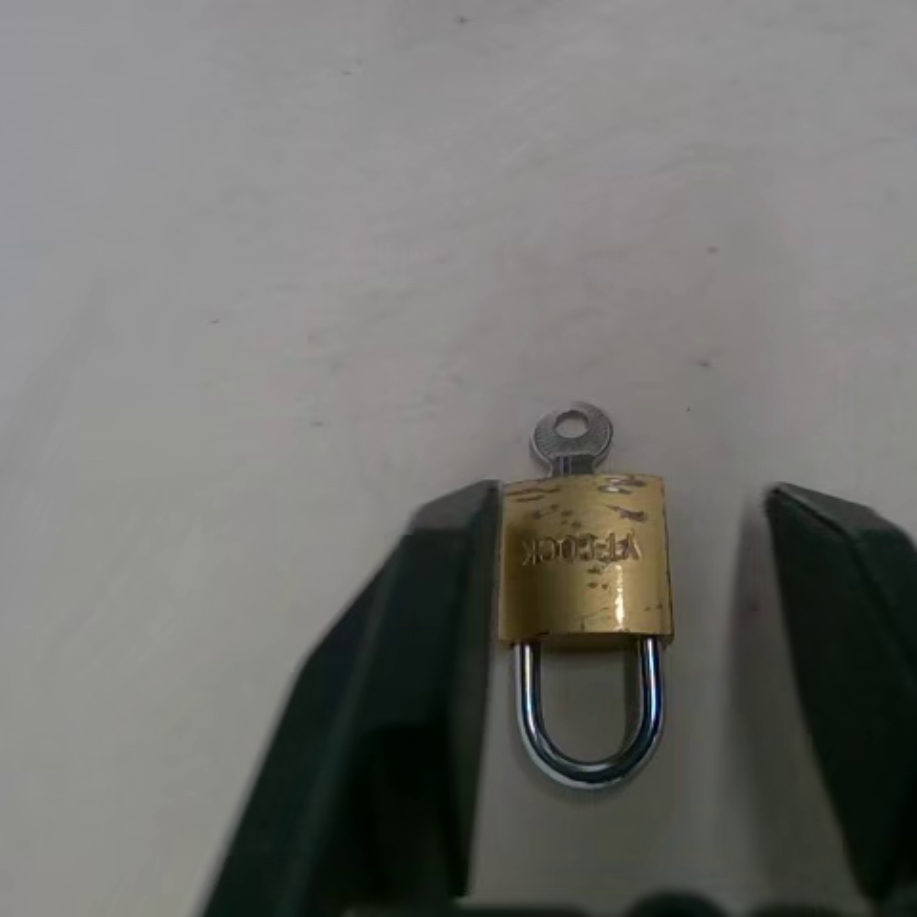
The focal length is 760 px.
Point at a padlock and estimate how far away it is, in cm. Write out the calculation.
Location: (581, 545)
Endpoints: (585, 404), (585, 788)
Span in the image = 788 − 404 = 384 px
Real span ≈ 5.4 cm
Depth = focal length × real span / span in the image = 760 × 5.4 / 384 = 10.7 cm
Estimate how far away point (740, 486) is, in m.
0.109
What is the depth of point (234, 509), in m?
0.118
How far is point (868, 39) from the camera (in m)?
0.143
